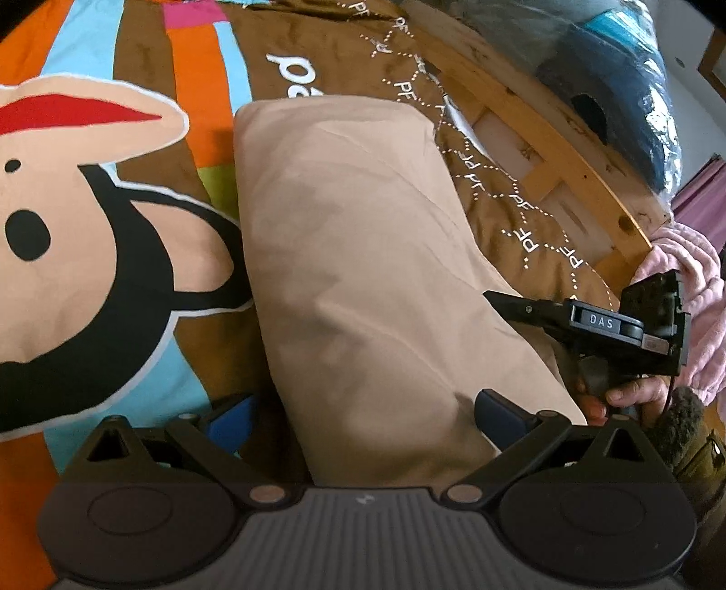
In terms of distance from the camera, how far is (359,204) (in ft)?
0.562

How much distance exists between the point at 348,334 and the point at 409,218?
0.083 m

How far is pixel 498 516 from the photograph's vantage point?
0.050m

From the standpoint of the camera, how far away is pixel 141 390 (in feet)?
0.402

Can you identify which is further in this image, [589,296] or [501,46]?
[501,46]

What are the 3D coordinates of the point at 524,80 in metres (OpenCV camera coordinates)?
(0.282, -0.424, 0.447)

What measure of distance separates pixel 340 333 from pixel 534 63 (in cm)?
58.5

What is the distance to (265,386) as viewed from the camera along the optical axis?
0.164 meters

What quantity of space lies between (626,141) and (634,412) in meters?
0.419

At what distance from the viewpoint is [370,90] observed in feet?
1.303

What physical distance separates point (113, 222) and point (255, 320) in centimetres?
11.1

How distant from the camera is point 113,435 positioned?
0.233 ft

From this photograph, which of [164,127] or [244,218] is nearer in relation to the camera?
[244,218]

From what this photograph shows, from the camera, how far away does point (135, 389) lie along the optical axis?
0.121 meters

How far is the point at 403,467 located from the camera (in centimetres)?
11.9

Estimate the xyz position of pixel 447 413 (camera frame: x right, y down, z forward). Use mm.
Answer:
(32, 39, 127)

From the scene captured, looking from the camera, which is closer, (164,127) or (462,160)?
(164,127)

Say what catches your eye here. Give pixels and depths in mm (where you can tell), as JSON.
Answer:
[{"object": "bedspread", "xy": [91, 227], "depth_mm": 141}, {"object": "pink fleece", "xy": [690, 282]}, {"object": "beige garment", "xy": [363, 254], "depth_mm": 157}]
